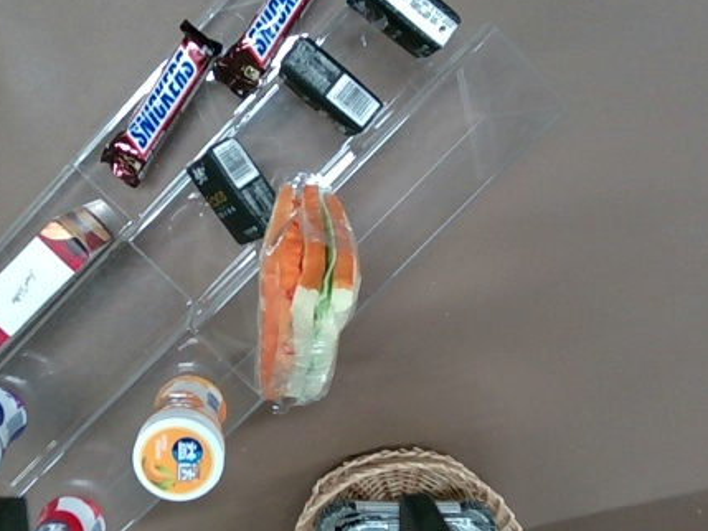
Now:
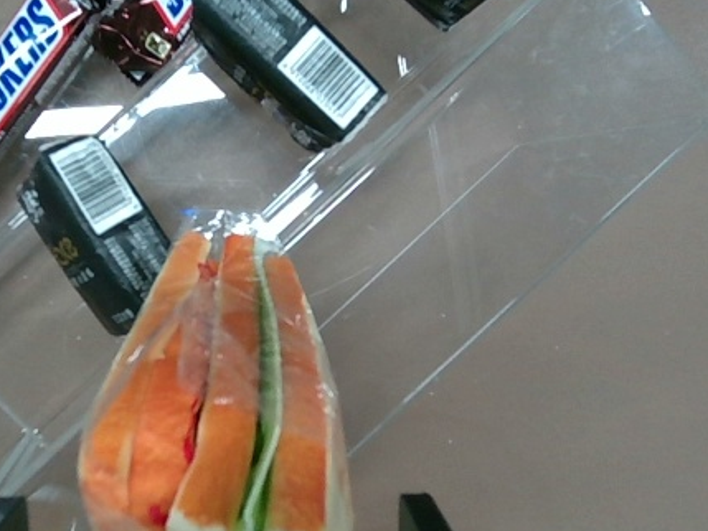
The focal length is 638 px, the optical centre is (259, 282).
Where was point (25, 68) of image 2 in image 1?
[176, 93]
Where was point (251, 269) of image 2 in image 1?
[318, 201]
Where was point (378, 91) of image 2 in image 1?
[380, 105]
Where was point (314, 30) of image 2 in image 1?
[344, 76]
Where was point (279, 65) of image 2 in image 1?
[327, 95]
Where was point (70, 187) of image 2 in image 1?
[223, 165]
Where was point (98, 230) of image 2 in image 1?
[238, 186]
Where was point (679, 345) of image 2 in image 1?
[601, 244]
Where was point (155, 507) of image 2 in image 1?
[289, 290]
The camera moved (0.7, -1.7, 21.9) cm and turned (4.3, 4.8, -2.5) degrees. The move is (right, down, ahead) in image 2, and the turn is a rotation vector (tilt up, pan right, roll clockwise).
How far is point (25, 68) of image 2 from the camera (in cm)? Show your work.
In image 1: (176, 93)
Lens distortion: small
Corrected for the turn = (176, 93) rotated by (-4.3, -4.8, 2.5) degrees = (130, 137)
Disparity in x = 130 − 25 = 105 px
Pixels from centre = 130 − 259 = -129 px
Depth = (focal length × move right − pixels from centre × move ahead) / disparity = (638 × 0.7 − (-129) × 21.9) / 105 = (446.6 − (-2825.1)) / 105 = 3271.7 / 105 = 31.2 cm
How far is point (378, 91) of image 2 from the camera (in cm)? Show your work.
In image 1: (380, 105)
Lens distortion: small
Corrected for the turn = (380, 105) rotated by (-4.3, -4.8, 2.5) degrees = (330, 162)
Disparity in y = 162 − 91 = 71 px
Pixels from centre = 162 − 282 = -120 px
Depth = (focal length × move down − pixels from centre × move ahead) / disparity = (638 × (-1.7) − (-120) × 21.9) / 71 = (-1084.6 − (-2628)) / 71 = 1543.4 / 71 = 21.7 cm
